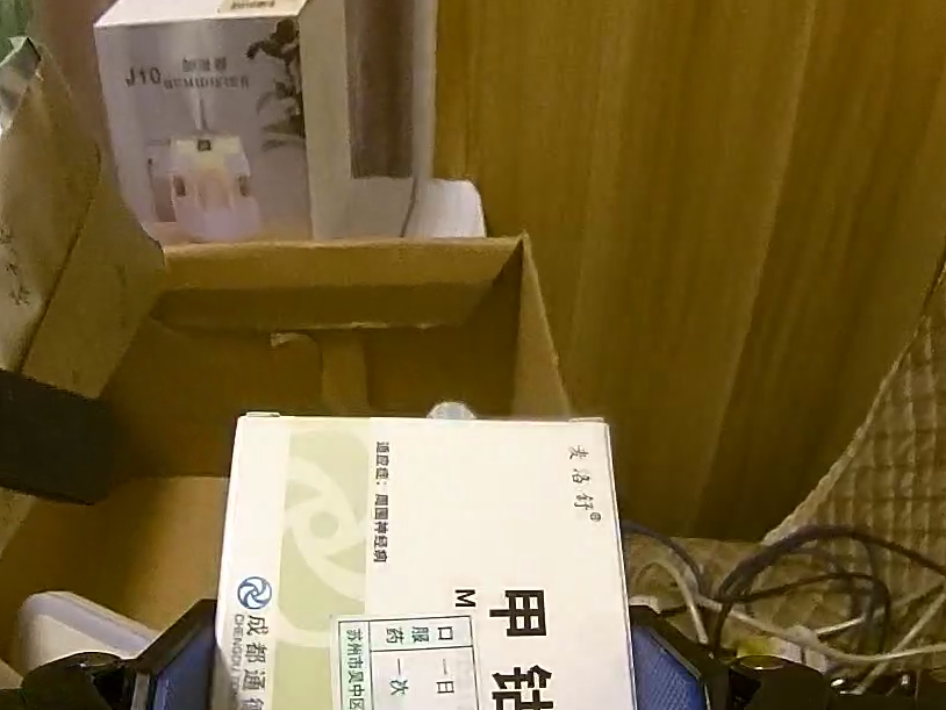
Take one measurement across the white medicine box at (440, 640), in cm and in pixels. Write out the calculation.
Actual span: about 6.2 cm
Opposite edges: (217, 634), (631, 646)
Apparent span = sqrt((631 - 217)^2 + (646 - 634)^2) = 414 px
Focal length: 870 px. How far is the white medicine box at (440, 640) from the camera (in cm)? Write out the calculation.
Depth = focal length * actual span / apparent span = 870 * 6.2 / 414 = 13.0 cm
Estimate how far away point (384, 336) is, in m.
0.371
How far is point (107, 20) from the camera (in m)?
0.473
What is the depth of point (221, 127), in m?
0.506
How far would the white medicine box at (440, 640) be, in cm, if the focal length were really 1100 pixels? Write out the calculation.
Depth = focal length * actual span / apparent span = 1100 * 6.2 / 414 = 16.5 cm
